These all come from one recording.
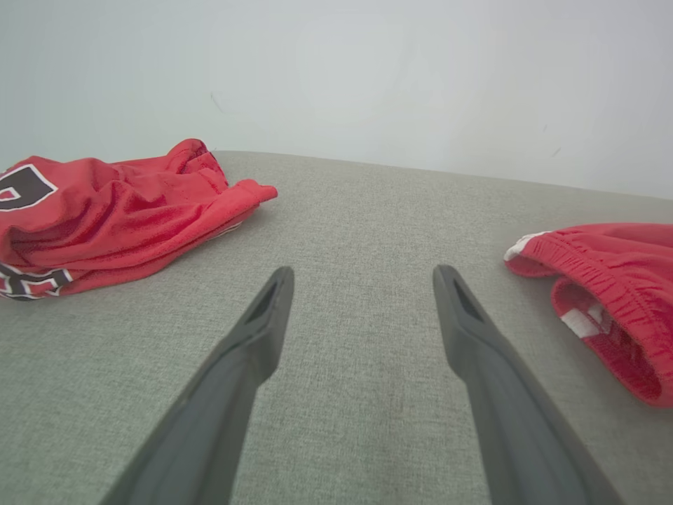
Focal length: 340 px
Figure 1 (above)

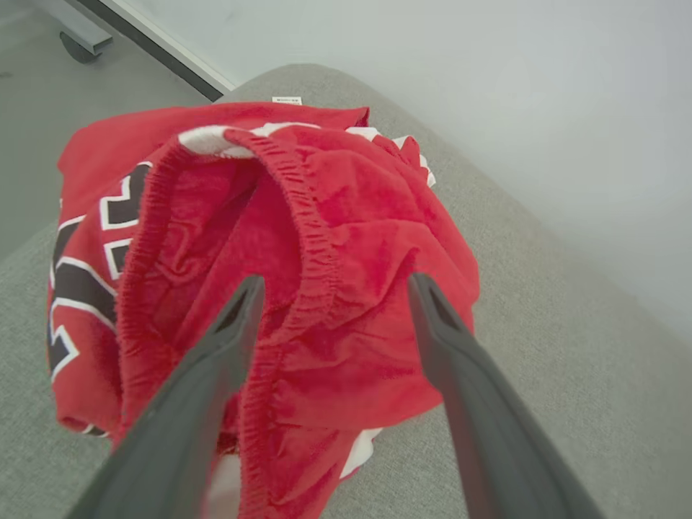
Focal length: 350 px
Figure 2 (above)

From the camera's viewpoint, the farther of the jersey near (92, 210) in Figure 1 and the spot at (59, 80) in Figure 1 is the spot at (59, 80) in Figure 1.
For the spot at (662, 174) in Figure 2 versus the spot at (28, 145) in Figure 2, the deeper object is the spot at (28, 145) in Figure 2.
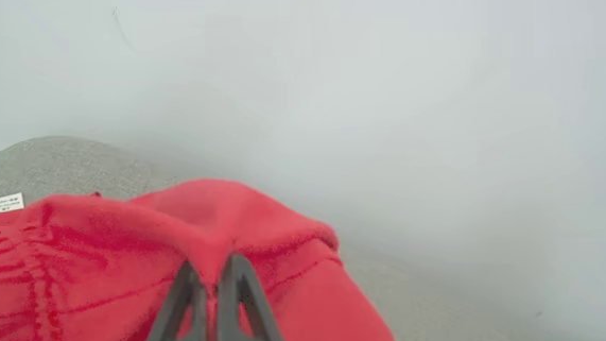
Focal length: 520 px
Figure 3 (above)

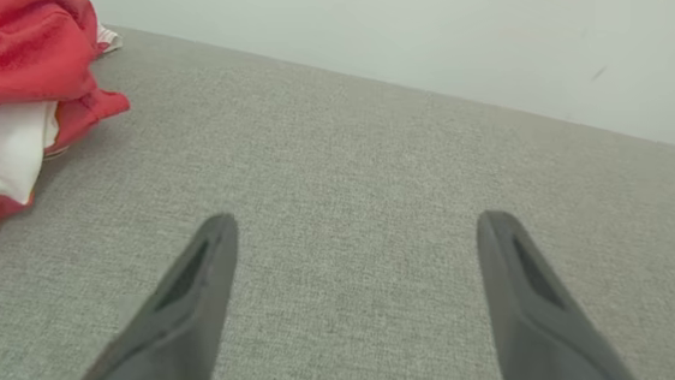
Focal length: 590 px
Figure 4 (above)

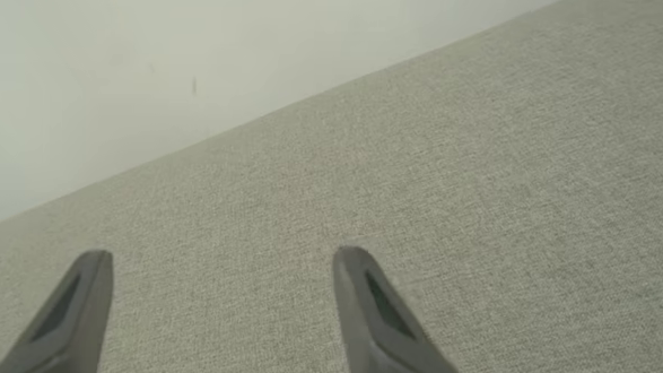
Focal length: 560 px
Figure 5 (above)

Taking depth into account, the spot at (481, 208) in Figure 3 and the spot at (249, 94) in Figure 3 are 25.6 cm apart.
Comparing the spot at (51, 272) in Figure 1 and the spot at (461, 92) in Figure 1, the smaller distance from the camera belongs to the spot at (51, 272) in Figure 1.
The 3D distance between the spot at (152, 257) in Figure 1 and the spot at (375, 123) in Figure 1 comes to 44.4 cm.
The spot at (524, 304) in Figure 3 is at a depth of 61.8 cm.
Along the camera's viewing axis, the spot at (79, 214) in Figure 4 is 26.3 cm out.
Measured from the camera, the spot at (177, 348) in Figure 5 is 24.6 cm away.
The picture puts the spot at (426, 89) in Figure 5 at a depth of 38.2 cm.
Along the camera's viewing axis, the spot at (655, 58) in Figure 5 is 32.6 cm out.
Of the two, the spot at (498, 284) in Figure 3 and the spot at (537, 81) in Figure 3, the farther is the spot at (498, 284) in Figure 3.
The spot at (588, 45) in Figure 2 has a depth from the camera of 35.2 cm.
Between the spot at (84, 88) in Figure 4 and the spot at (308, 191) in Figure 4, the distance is 11.5 cm.
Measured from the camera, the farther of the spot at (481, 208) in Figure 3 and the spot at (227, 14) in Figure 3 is the spot at (481, 208) in Figure 3.
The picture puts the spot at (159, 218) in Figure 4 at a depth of 26.8 cm.
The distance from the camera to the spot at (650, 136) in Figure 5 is 27.2 cm.
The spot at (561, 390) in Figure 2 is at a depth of 27.1 cm.
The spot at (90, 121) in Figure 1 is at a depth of 66.3 cm.
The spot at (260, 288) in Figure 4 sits 24.4 cm from the camera.
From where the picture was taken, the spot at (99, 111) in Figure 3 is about 52.3 cm away.
